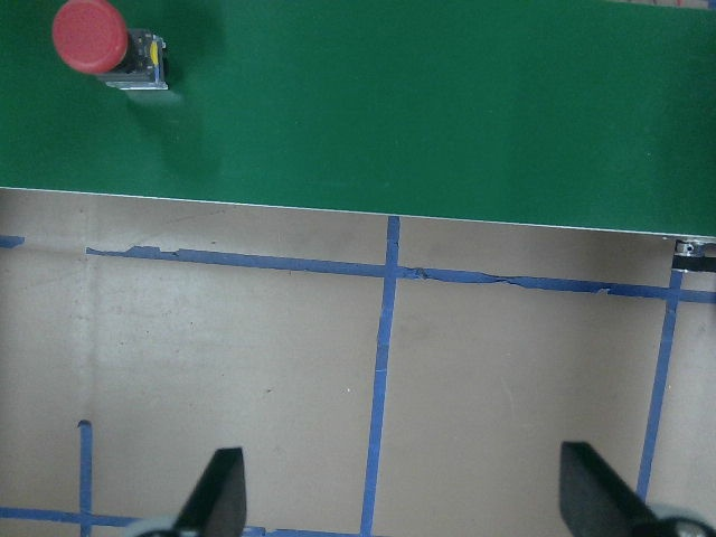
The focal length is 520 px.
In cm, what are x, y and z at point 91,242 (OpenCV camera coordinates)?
(-21.9, -2.2, 42.4)

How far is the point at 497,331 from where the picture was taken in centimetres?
43.6

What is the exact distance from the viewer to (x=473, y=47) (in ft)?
1.122

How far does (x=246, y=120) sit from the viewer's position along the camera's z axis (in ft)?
1.133

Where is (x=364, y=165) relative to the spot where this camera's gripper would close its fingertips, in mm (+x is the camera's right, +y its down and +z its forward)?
(-9, -127, 188)

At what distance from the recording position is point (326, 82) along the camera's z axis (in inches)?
13.54

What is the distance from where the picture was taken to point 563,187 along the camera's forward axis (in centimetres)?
35.1

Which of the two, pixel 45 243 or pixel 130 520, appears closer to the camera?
pixel 45 243

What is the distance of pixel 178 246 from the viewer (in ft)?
1.394

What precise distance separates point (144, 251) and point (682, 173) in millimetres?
405

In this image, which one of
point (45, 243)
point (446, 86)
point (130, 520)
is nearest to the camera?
point (446, 86)

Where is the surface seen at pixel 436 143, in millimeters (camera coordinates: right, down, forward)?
(51, -83, 347)

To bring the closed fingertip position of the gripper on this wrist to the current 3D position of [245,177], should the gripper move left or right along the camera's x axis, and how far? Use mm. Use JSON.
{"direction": "left", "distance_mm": 88}

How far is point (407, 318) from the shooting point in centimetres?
43.4

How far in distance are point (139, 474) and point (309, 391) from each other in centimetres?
16.6

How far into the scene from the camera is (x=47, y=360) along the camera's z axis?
0.436 meters

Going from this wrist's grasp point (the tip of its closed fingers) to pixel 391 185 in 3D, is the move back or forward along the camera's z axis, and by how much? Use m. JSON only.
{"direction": "forward", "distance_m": 0.189}

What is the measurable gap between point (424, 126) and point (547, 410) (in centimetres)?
26.4

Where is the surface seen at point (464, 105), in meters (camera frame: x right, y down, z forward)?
(0.069, -0.108, 0.346)

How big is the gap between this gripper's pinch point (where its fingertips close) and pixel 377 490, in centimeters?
32.2

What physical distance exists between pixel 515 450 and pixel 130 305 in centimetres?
34.8

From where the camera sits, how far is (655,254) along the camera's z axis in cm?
42.9

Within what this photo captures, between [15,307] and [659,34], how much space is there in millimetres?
527

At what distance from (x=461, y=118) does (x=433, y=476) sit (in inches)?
11.78

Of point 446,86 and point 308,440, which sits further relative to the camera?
point 308,440

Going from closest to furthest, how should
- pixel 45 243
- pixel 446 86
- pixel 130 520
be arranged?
1. pixel 446 86
2. pixel 45 243
3. pixel 130 520

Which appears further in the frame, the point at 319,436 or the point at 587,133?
the point at 319,436
